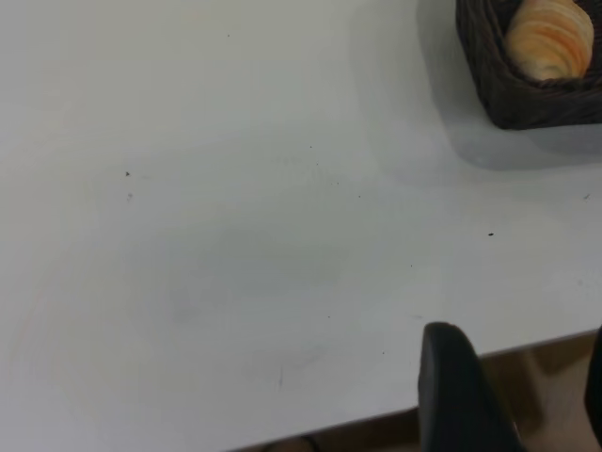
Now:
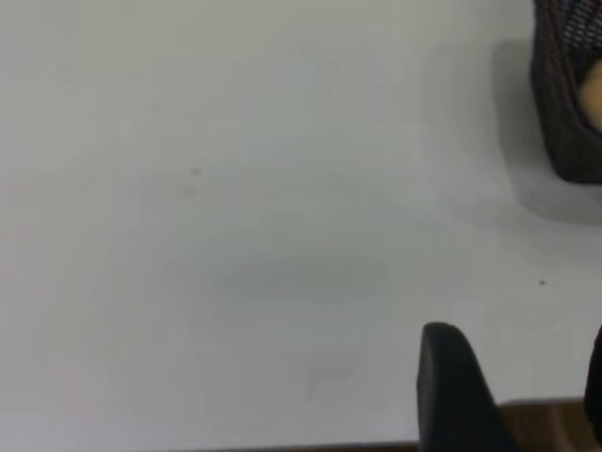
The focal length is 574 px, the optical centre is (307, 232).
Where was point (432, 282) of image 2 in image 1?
[384, 249]
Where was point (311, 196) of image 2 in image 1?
[252, 178]
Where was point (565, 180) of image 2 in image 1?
[502, 128]
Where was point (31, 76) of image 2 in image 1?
out of view
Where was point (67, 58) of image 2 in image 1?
out of view
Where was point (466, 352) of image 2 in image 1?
on the gripper
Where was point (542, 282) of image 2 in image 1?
[490, 235]
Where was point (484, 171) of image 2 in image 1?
[422, 130]
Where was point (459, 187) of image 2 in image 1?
[399, 150]
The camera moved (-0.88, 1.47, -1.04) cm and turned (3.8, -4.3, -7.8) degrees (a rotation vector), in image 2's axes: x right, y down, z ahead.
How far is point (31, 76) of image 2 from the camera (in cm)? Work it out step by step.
Match in image 1: out of view, so can't triangulate
Depth by eye ≈ 55.2 cm
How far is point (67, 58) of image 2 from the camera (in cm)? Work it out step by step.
Match in image 1: out of view, so can't triangulate
Depth by eye ≈ 56.2 cm
